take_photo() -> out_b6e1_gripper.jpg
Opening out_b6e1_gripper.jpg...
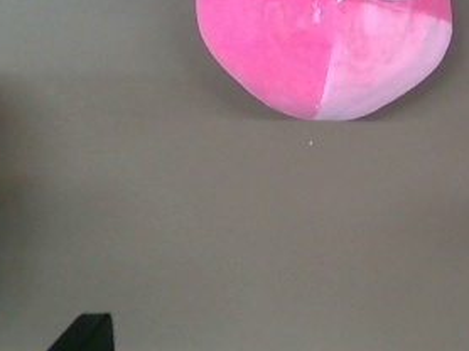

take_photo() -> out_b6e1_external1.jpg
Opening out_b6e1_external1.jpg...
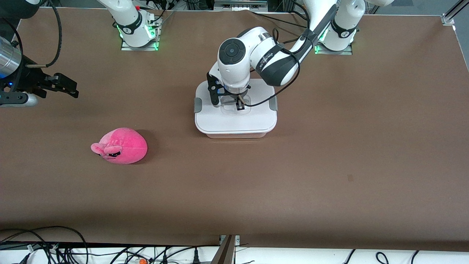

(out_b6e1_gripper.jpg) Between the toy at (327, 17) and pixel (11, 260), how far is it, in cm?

40

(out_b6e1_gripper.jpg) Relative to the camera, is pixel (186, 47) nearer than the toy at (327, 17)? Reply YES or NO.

NO

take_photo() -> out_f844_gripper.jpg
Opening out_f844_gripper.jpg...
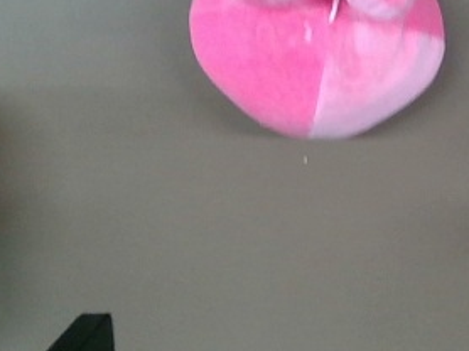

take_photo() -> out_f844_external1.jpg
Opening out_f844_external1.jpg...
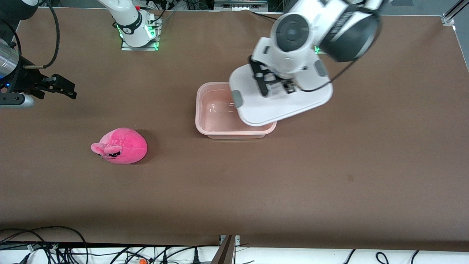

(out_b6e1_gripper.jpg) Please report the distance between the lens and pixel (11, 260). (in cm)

65

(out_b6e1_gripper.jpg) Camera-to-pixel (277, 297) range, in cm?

62

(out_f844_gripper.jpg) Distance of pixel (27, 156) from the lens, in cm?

62

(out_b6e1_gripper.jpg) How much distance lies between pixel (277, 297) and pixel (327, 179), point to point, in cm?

12

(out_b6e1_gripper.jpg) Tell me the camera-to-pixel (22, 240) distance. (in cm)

64

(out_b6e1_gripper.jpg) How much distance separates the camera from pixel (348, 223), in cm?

59

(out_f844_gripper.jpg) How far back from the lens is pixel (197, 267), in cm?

62

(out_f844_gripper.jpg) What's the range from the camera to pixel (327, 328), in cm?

61

